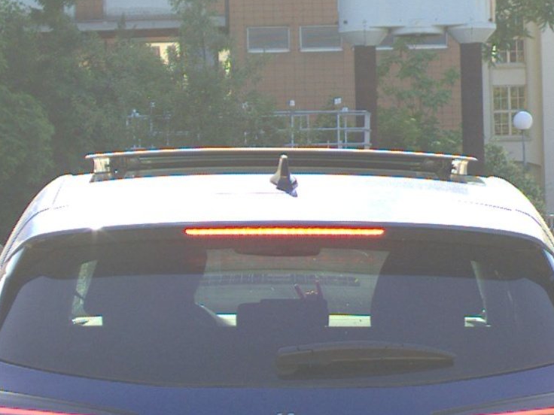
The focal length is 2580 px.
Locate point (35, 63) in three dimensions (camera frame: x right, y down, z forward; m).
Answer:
(-5.90, -3.51, 63.51)

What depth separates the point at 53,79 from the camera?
61.5m

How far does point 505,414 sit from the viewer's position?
194 inches

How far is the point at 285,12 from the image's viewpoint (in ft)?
261

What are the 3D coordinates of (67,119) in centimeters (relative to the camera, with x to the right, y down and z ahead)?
(-441, -185, 5460)

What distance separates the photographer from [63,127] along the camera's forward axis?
54032 millimetres

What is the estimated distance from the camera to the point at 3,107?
176 ft

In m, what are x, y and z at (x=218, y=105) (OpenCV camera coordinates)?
(-0.93, -1.61, 41.15)

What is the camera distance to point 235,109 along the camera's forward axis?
41.2m

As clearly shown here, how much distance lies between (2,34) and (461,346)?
48655mm

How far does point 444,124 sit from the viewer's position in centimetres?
6742

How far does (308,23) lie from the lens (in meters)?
79.6

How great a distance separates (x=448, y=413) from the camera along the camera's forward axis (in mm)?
4955

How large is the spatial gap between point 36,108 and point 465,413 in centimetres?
4999
